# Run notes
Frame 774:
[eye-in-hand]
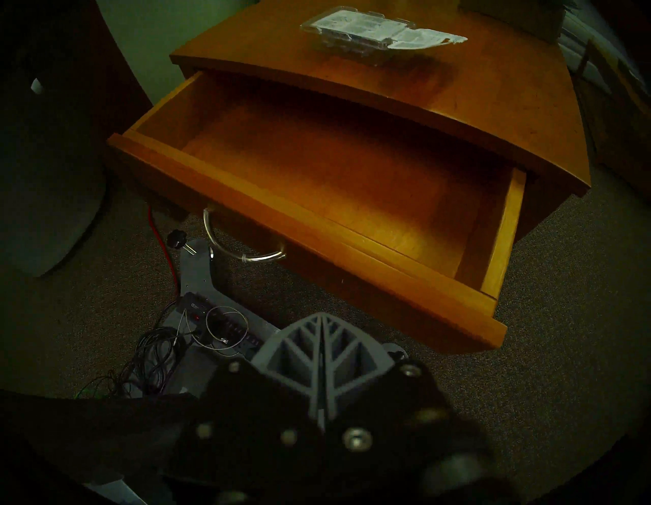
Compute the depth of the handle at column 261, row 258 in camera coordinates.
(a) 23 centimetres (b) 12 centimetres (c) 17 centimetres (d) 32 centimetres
a
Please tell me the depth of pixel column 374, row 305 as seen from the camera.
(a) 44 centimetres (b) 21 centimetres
b
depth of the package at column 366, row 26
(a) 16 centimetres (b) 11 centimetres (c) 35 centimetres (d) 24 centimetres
d
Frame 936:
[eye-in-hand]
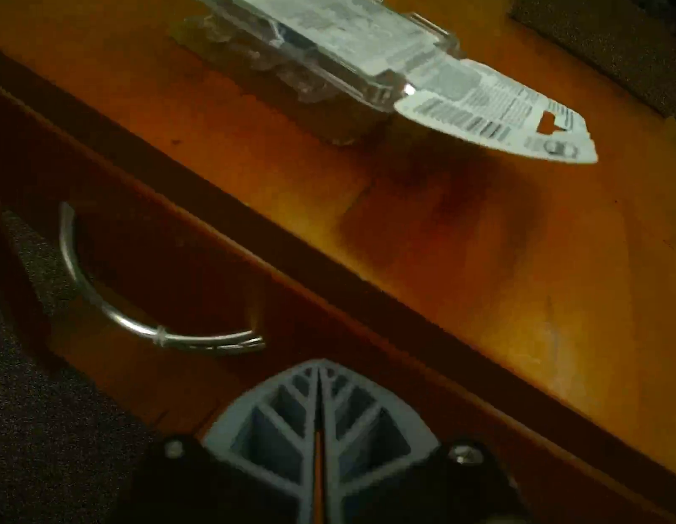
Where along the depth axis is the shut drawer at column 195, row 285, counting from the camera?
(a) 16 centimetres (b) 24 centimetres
a
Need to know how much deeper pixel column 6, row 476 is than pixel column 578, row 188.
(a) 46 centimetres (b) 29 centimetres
b
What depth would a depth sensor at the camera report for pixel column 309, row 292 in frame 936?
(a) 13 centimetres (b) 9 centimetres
a
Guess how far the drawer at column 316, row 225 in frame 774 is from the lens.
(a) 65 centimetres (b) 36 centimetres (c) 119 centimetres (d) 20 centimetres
d
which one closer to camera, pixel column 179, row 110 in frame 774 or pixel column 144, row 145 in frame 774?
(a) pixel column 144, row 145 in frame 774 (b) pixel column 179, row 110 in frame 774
a
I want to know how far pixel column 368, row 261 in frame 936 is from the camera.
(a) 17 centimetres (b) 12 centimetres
b
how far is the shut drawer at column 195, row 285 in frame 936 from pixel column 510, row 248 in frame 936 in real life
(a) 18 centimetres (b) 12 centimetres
b
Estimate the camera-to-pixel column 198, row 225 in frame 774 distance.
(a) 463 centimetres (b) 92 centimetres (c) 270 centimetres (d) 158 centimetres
b
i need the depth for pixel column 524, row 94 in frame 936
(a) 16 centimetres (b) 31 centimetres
a
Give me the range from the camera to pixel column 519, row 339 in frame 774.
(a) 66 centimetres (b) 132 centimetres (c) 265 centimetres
a
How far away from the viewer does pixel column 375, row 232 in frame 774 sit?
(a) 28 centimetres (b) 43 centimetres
a
